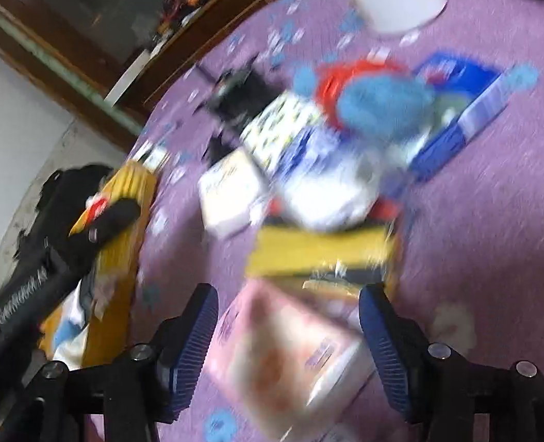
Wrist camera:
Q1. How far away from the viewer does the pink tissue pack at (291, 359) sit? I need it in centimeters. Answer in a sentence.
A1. The distance from the camera to the pink tissue pack at (291, 359) is 11.6 cm.

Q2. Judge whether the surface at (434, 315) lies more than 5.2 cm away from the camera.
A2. yep

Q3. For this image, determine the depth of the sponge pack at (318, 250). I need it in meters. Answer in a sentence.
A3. The distance from the camera to the sponge pack at (318, 250) is 0.141 m.

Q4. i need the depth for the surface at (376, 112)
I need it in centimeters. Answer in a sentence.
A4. The depth of the surface at (376, 112) is 11.9 cm.

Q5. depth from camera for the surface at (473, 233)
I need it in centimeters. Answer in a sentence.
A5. The surface at (473, 233) appears at a camera distance of 11.2 cm.

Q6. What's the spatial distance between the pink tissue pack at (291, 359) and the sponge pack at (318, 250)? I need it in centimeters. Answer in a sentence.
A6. The distance of the pink tissue pack at (291, 359) from the sponge pack at (318, 250) is about 5.0 cm.

